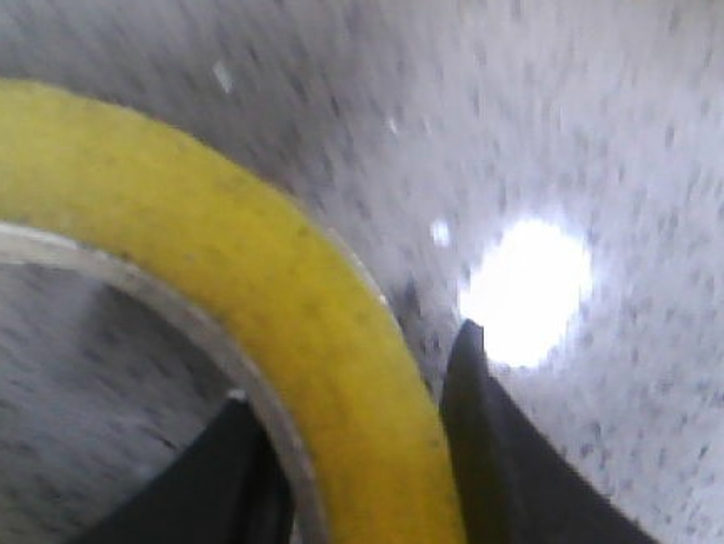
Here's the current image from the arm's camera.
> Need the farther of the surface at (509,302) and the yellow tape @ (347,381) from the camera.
Looks like the surface at (509,302).
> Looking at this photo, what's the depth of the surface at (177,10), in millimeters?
About 156 millimeters.
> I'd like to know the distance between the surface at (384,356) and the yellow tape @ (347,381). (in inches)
Around 0.2 inches, point to point.
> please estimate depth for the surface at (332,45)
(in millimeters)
I'd say 156 millimeters.
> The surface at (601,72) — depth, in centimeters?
Its depth is about 15.6 centimeters.
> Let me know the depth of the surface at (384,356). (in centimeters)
Looks like 9.5 centimeters.
